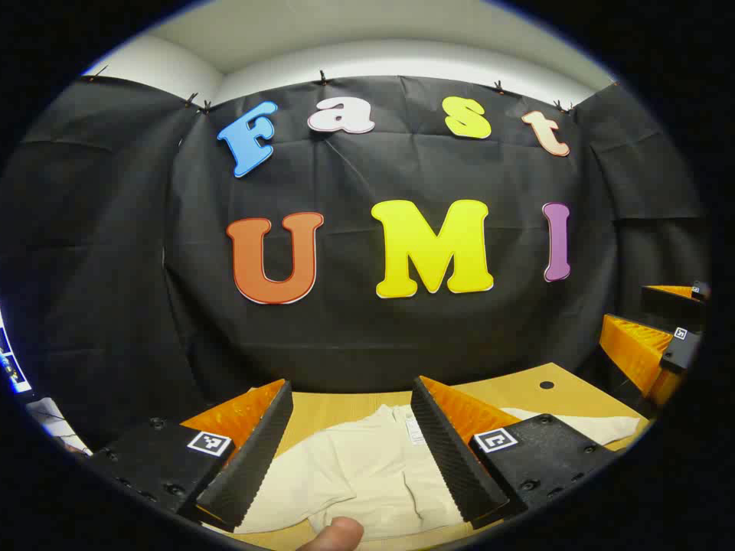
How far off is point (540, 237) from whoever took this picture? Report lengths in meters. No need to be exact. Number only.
0.65
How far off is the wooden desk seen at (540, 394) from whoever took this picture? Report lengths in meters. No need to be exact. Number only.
0.49
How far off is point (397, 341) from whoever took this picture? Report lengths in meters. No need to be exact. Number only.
0.65
